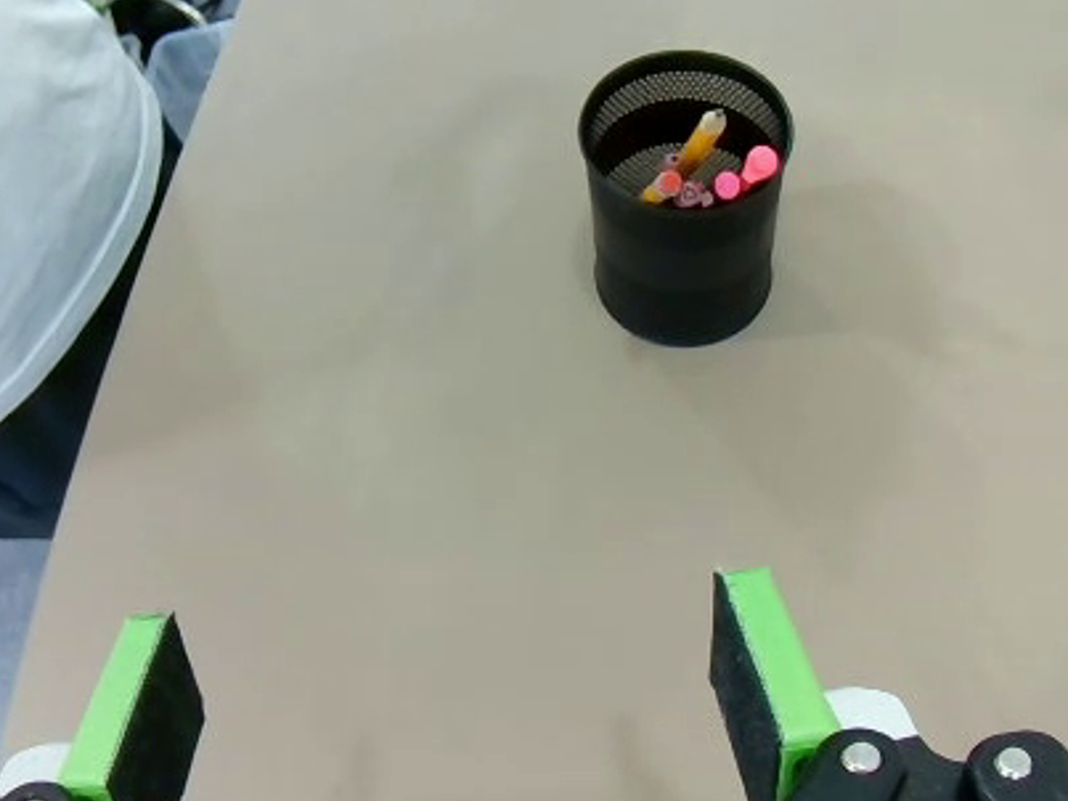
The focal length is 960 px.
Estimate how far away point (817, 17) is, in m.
0.50
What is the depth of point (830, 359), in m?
0.40
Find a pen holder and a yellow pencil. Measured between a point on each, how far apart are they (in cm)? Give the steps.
Pen holder: at (682, 274), depth ≈ 37.0 cm
Yellow pencil: at (711, 128), depth ≈ 36.6 cm
Gap across the image ≈ 6.0 cm
Depth gap = 37.0 - 36.6 = 0.4 cm
Total distance = √(gap across the image² + depth gap²) = √(6.0² + 0.4²) = 6.0 cm
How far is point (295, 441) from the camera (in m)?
0.43
